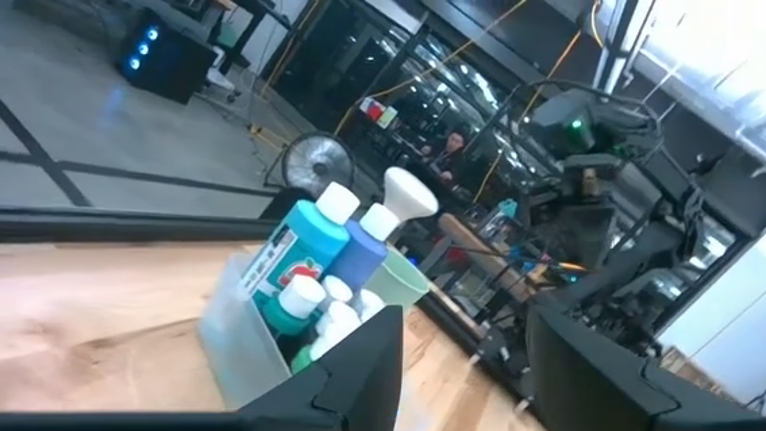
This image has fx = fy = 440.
For a 60 mm opening, is the cap at (338, 203) narrow enough? Yes or no? -> yes
The bottle at (308, 241) — depth? Measure in mm. -> 324 mm
